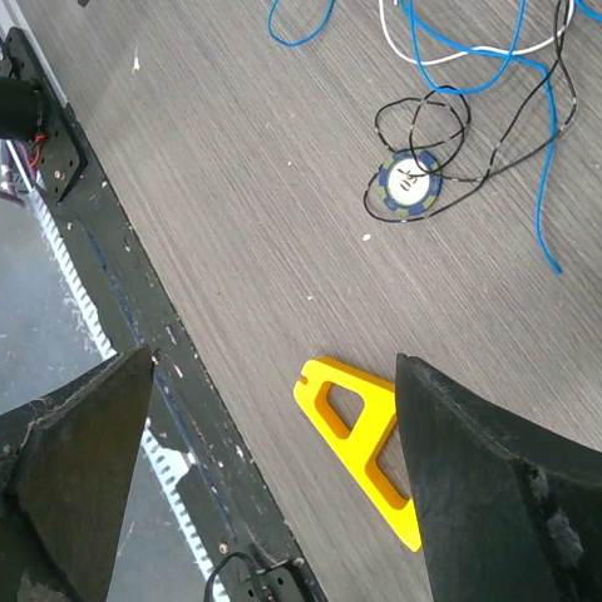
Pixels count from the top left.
What's the distance between the gripper's fingertips and the poker chip? Answer in cm.
=> 20.9 cm.
